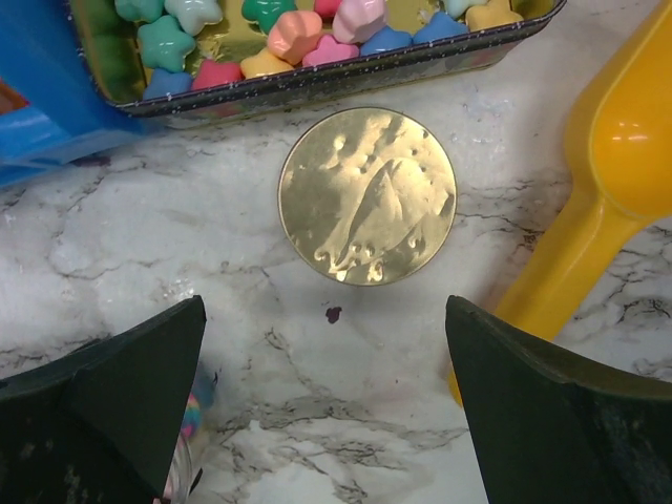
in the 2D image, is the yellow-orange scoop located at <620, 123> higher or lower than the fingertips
Higher.
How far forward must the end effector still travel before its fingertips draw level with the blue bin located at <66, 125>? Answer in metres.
0.045
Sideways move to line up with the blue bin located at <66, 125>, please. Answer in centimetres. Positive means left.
8.9
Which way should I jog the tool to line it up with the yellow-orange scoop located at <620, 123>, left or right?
right
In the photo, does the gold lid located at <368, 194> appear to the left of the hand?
No.
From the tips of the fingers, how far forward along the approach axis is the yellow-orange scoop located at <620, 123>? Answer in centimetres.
7.7
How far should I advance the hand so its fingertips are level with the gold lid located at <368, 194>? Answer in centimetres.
6.3
